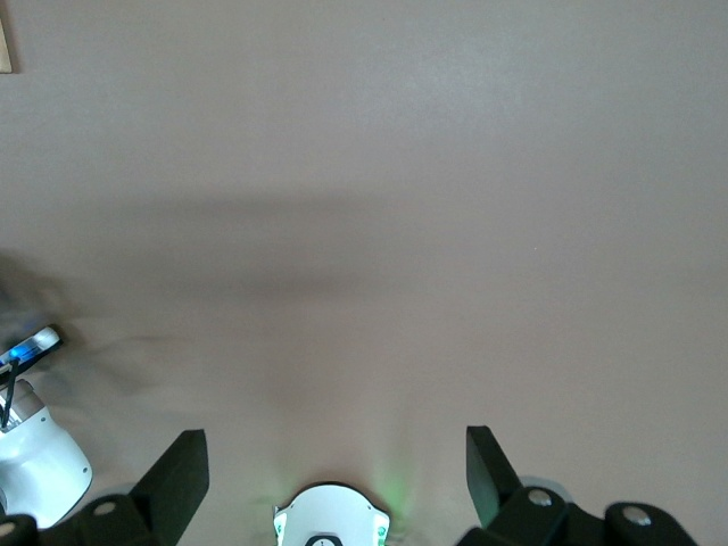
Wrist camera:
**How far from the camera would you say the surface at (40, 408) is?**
0.542 m

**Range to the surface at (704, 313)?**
0.600 m

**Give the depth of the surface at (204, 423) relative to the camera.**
0.676 m

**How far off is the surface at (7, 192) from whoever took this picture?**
0.570 m

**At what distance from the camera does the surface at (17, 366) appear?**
0.544 m

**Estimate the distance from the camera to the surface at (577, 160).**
0.542 m

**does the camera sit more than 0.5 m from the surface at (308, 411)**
yes

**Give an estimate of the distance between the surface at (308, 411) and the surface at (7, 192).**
0.503 m

